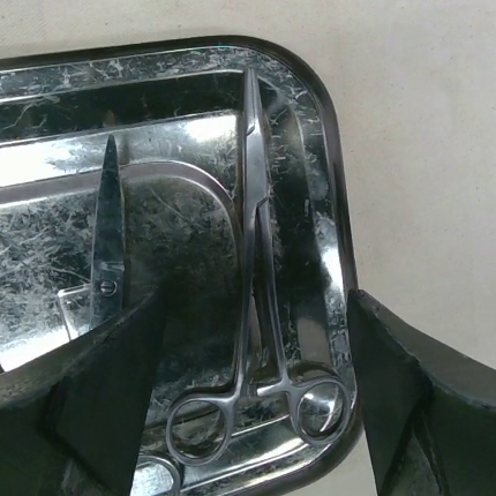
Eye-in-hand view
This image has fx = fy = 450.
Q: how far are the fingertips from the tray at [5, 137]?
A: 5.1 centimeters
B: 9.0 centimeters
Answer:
B
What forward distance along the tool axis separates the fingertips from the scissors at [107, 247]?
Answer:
1.0 centimeters.
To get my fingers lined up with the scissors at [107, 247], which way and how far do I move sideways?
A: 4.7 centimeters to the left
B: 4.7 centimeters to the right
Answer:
A
